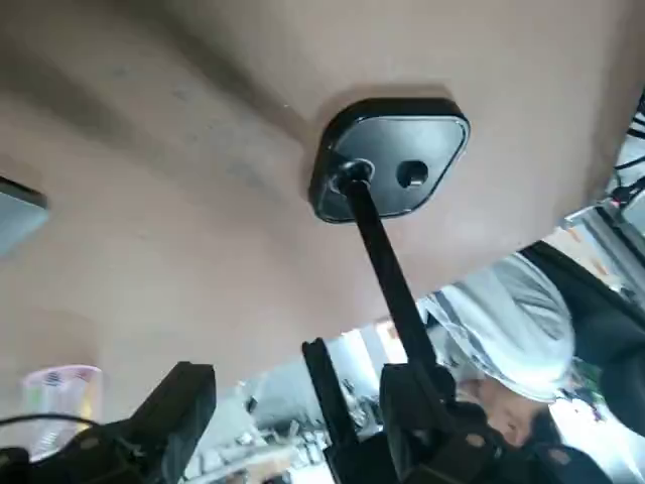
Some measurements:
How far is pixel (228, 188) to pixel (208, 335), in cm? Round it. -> Around 29cm
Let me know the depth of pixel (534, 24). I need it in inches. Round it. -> Around 10in
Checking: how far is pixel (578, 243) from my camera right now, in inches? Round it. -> Around 82in
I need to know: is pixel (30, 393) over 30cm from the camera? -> Yep
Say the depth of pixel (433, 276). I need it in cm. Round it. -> Around 61cm
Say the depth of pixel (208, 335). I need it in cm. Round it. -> Around 52cm
